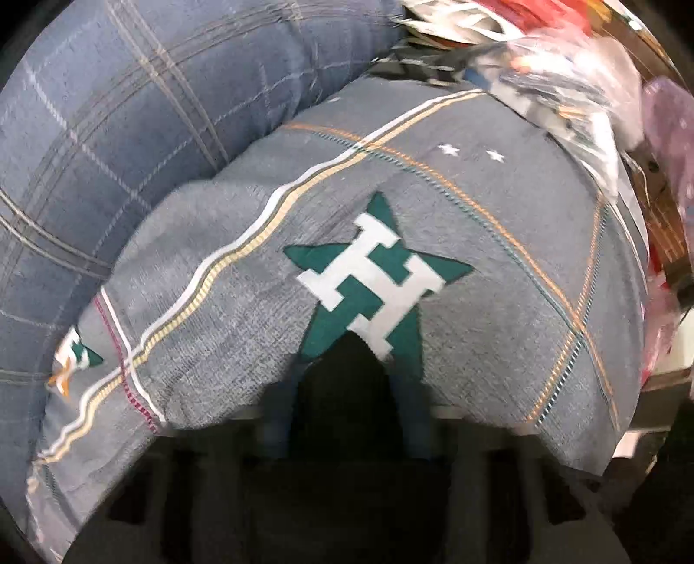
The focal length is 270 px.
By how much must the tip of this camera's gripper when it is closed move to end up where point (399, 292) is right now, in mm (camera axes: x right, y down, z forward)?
(28, -34, 5)

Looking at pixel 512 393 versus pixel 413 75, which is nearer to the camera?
pixel 512 393

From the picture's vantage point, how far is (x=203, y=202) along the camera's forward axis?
16.8 cm

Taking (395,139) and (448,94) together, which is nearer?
(395,139)

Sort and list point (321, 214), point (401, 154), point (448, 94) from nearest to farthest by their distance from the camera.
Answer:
1. point (321, 214)
2. point (401, 154)
3. point (448, 94)

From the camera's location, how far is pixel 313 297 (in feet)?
0.444

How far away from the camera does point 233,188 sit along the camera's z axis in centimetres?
17.0

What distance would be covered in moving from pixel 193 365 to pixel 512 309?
0.607 ft

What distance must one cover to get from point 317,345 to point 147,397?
11.2 cm

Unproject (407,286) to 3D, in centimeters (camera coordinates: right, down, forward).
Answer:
(3.3, -0.2, 13.7)

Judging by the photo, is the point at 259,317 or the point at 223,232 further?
the point at 223,232

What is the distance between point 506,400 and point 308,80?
0.322m

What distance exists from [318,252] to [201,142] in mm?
152

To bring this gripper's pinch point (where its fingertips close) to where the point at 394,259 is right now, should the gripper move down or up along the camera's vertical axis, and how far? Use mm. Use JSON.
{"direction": "up", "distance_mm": 51}

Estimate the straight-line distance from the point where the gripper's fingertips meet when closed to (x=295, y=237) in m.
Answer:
0.072

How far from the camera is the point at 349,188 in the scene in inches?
6.33

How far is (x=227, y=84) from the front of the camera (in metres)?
0.156

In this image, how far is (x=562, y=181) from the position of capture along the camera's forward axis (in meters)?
0.177

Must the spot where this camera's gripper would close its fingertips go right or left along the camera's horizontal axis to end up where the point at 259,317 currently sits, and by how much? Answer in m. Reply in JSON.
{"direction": "left", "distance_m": 0.044}

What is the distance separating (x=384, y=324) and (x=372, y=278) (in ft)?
0.082

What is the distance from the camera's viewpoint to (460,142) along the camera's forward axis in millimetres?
183

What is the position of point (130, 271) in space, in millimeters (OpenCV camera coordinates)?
(-166, -14, 157)

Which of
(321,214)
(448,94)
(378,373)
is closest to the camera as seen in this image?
(378,373)

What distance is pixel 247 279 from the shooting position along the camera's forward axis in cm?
14.0

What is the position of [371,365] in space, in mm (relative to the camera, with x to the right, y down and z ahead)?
(12, 35, 120)

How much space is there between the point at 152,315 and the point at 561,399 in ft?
0.888

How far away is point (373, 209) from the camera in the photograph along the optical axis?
15.4cm
